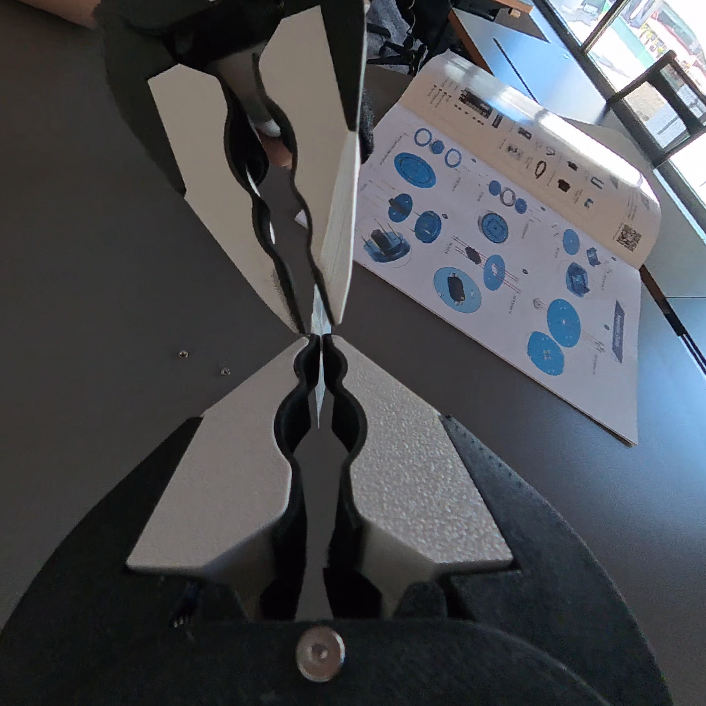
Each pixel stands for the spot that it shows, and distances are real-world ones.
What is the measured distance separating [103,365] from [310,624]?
17.0 cm

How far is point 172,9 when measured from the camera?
137 millimetres

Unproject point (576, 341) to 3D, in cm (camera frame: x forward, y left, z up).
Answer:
(32.9, -17.3, 0.7)

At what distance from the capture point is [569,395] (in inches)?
11.61

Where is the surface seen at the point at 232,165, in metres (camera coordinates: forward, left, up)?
(0.141, 0.043, 0.064)

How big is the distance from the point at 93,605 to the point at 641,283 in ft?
1.585

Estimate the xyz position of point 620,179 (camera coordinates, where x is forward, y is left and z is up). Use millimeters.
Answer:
(460, -281, 181)

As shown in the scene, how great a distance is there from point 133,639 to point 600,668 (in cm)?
6.2

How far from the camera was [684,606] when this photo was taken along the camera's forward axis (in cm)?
24.4

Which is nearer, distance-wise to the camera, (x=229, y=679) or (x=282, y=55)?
(x=229, y=679)

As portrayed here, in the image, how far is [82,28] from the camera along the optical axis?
0.909 ft

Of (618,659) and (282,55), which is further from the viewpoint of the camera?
(282,55)

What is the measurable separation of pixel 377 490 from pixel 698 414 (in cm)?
38.8

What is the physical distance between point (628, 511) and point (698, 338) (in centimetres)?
23.8

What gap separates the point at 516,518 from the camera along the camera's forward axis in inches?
2.83

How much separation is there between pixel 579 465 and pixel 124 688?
28.4 cm

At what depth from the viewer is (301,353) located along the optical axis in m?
0.120

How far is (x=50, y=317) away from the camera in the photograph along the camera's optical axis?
0.582 ft

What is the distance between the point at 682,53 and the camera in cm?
316.3

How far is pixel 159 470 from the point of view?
77mm
